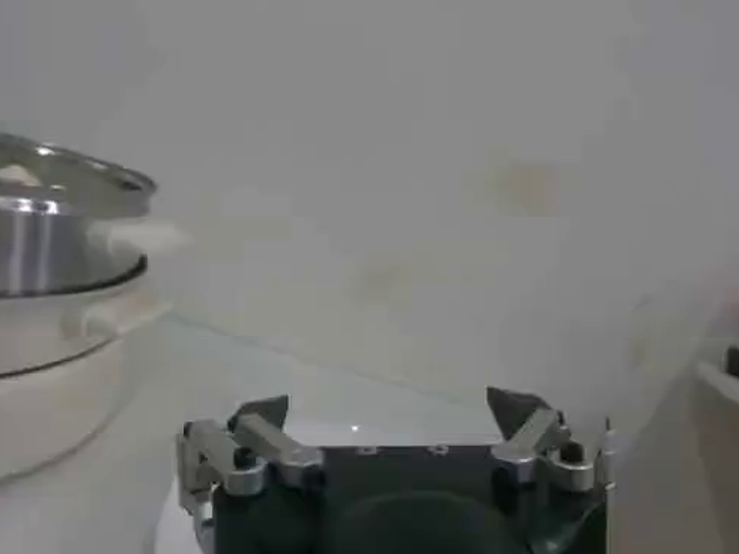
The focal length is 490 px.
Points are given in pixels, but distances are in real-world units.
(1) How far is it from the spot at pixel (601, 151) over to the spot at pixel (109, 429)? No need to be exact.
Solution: 0.64 m.
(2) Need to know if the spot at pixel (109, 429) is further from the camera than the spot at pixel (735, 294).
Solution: No.
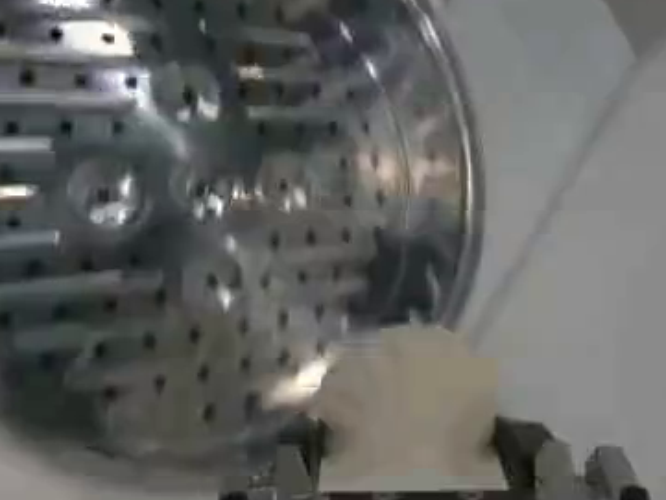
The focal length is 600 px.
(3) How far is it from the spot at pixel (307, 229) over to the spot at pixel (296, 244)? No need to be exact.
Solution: 0.01 m.
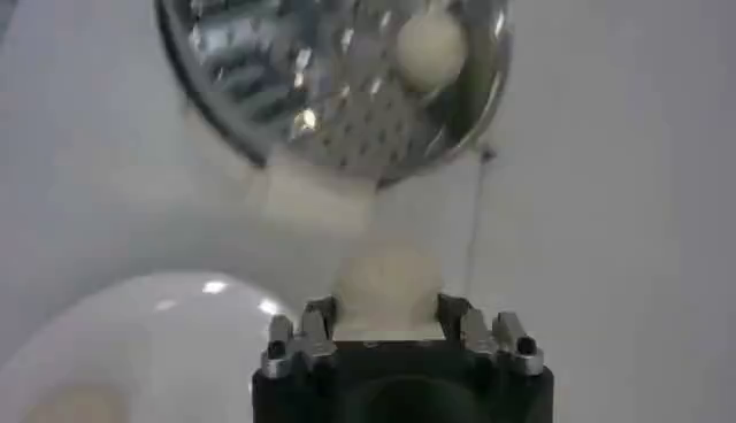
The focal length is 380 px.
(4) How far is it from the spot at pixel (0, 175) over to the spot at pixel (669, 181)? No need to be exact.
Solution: 1.00 m.
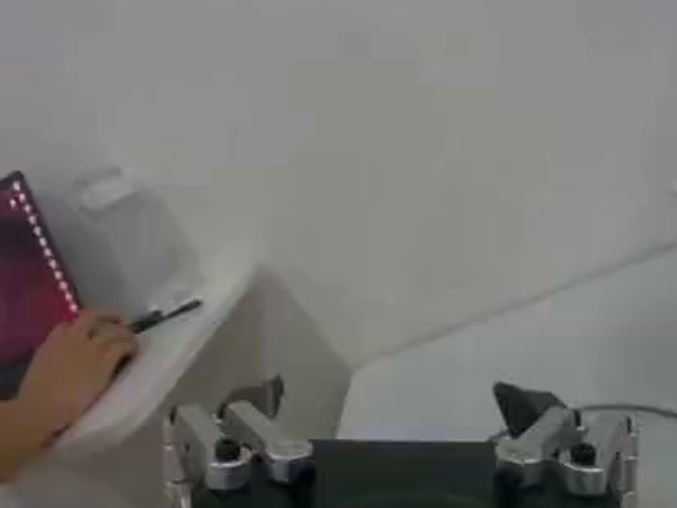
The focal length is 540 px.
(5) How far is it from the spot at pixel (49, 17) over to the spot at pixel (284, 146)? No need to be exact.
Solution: 0.34 m.
